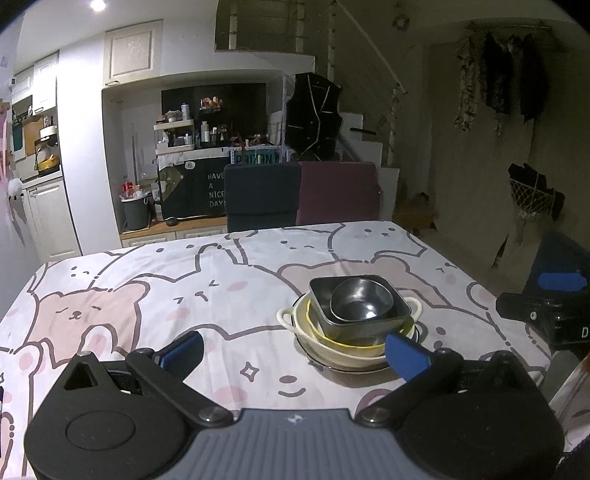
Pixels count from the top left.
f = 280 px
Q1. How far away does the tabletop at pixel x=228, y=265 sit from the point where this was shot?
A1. 0.63 metres

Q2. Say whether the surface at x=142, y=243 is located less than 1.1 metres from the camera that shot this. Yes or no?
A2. no

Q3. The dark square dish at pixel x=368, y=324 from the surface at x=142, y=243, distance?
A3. 2.27 metres

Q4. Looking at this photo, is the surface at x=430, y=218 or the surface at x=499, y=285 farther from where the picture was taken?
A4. the surface at x=430, y=218

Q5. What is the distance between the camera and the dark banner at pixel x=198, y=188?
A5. 2.12 metres

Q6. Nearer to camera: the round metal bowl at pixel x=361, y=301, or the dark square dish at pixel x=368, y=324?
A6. the dark square dish

